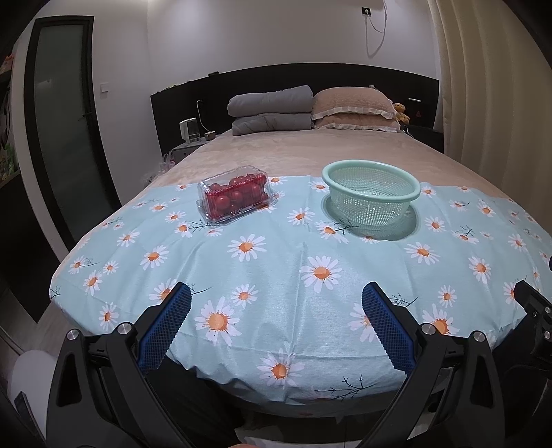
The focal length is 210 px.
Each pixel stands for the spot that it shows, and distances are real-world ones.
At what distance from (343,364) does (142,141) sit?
2394mm

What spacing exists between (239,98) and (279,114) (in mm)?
332

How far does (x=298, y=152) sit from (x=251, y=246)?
0.595 m

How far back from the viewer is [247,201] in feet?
1.520

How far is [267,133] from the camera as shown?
133.6 cm

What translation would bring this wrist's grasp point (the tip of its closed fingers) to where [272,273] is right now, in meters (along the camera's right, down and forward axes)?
(-0.005, 0.036, 0.174)

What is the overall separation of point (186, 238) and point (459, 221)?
597 mm

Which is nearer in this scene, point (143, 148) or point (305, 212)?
point (305, 212)

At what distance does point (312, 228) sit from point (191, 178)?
0.535 meters

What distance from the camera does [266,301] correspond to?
27.1cm

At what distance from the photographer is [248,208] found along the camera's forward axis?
46.2 cm

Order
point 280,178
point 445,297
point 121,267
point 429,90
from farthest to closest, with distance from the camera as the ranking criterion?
1. point 429,90
2. point 280,178
3. point 121,267
4. point 445,297

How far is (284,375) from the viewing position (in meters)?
0.202

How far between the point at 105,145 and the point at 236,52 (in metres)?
1.469

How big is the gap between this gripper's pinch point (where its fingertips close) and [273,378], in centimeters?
16.1

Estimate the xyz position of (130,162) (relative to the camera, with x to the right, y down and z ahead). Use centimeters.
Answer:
(-140.8, -60.4, 165.7)

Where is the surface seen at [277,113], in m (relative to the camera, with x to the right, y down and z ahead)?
(0.012, -0.809, 1.405)

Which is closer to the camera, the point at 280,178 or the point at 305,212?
the point at 305,212

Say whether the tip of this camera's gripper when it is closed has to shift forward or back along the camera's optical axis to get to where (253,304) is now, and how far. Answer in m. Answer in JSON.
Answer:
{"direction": "forward", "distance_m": 0.139}

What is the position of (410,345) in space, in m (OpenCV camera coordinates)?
(0.050, 0.045, 0.058)

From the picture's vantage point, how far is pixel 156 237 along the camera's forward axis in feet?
1.319

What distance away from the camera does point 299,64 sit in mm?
1495

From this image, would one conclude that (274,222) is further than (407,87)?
No

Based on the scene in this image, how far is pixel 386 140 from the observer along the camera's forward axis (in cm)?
102.9

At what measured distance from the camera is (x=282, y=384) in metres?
0.198

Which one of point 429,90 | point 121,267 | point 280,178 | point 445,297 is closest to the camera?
point 445,297

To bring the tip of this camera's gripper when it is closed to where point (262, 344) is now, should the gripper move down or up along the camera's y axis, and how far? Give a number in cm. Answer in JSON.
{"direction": "down", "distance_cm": 11.0}
